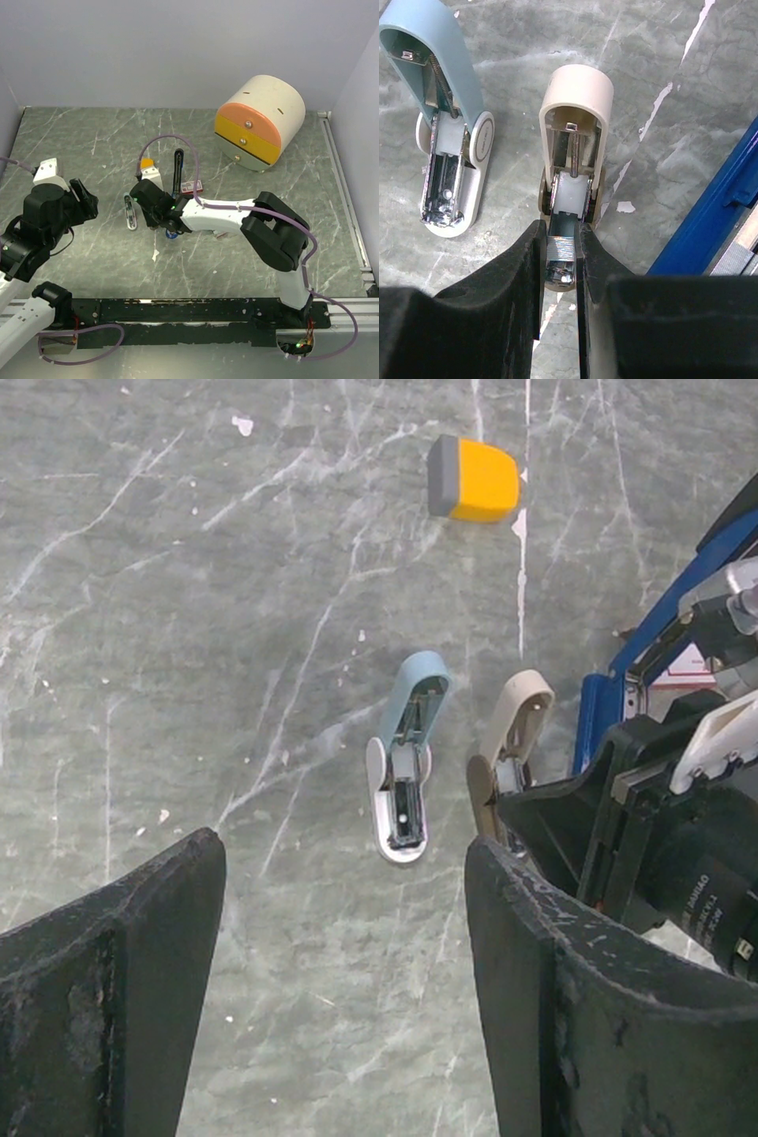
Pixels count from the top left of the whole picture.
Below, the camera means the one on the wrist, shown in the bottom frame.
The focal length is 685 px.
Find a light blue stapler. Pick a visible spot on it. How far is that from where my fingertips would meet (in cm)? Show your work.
Where the fingertips would meet: at (342, 842), depth ≈ 14.9 cm
Light blue stapler: at (406, 758), depth ≈ 35.5 cm
Forward = object depth - fingertip depth = 35.5 - 14.9 = 20.6 cm
Right of the fingertips ≈ 2.5 cm
Down from the fingertips ≈ -1.9 cm
Distance = √(forward² + right² + down²) = √(20.6² + 2.5² + (-1.9)²) = 20.8 cm
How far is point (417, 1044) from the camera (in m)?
0.352
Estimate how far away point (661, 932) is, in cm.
41.1
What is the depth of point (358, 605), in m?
0.384
